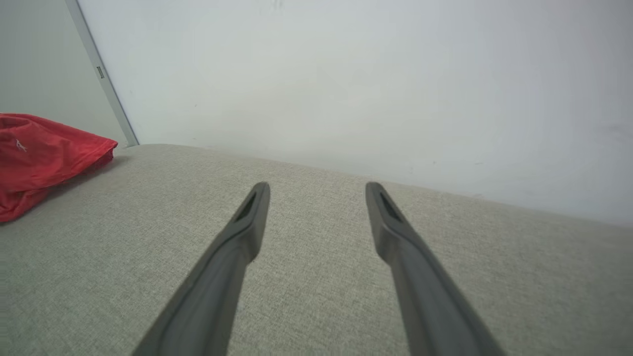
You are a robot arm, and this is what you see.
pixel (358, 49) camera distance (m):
0.43
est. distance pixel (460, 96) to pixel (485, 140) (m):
0.09
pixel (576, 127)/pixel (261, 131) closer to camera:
pixel (576, 127)
